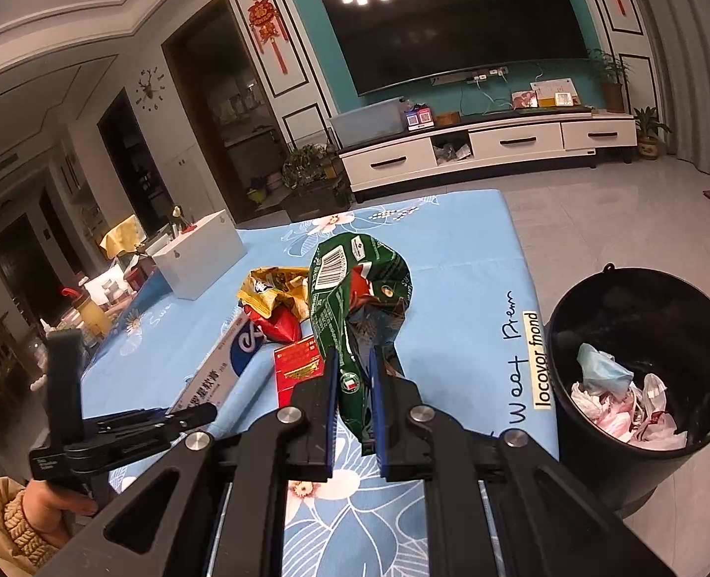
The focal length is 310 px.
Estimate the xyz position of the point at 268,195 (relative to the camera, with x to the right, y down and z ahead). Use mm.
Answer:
(-1034, -1112, 3436)

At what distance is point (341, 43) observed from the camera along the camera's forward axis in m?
1.583

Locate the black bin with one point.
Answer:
(643, 368)

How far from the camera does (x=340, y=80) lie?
1798 mm

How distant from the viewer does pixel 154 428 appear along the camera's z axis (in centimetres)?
16.3

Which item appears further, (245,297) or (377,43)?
(377,43)

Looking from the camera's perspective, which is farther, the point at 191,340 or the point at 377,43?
the point at 377,43

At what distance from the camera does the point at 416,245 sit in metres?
0.445

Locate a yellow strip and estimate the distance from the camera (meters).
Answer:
[539, 360], 0.216 meters

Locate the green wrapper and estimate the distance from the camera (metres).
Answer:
[356,303], 0.122 metres

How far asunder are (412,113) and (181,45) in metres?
2.536

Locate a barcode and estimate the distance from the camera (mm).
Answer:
(331, 268), 138 mm

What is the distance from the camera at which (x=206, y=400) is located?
0.241 metres

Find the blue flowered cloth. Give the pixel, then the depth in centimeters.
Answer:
(465, 263), 36.6 centimeters

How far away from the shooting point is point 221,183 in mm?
2730

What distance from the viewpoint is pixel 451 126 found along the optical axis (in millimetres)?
1562

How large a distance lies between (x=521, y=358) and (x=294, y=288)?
0.904 feet

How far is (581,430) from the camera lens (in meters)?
0.150

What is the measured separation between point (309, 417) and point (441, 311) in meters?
0.256

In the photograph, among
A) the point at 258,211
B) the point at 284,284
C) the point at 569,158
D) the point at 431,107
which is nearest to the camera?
the point at 284,284

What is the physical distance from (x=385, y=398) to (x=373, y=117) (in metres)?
1.988

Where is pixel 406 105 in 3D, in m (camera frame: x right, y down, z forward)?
(0.331, -1.173, 1.696)
